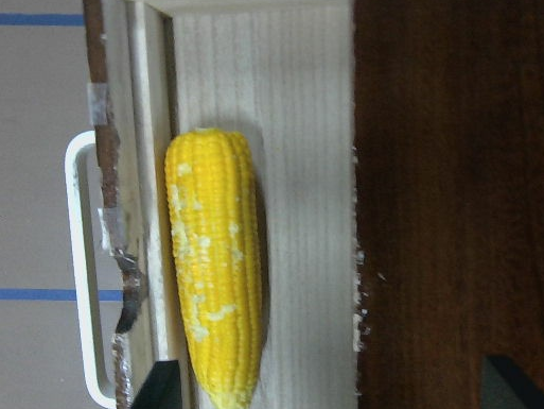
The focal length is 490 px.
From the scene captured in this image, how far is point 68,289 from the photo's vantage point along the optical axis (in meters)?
0.452

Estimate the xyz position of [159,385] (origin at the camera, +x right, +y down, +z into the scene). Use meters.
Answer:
(-0.029, 0.047, 0.131)

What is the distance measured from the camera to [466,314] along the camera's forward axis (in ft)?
0.751

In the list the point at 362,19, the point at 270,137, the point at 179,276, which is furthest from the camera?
the point at 270,137

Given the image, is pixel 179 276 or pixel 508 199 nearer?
pixel 508 199

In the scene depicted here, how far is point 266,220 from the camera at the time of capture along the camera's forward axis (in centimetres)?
31.6

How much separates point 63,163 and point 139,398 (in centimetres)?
35.9

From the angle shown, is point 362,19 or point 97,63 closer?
point 362,19

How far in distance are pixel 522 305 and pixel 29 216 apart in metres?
0.399

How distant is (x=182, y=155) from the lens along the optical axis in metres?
0.268

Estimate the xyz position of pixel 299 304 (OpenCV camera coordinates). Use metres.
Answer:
(0.018, 0.065, 0.324)

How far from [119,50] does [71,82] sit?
0.673ft

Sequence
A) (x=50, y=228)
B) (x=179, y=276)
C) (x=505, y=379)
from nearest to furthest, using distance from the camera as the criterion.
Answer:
(x=505, y=379) → (x=179, y=276) → (x=50, y=228)

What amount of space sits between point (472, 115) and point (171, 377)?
0.548 ft

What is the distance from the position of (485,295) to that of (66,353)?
1.248ft

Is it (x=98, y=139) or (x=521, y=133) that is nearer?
(x=521, y=133)

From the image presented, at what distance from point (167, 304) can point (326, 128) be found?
0.469ft

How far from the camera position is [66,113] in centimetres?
43.4

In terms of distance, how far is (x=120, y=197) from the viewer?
24.8cm

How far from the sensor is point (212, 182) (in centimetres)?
26.7

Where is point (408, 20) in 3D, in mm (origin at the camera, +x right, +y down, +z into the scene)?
(60, -81, 213)

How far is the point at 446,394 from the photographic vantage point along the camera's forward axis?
0.767ft

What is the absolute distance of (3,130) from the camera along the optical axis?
43.7cm
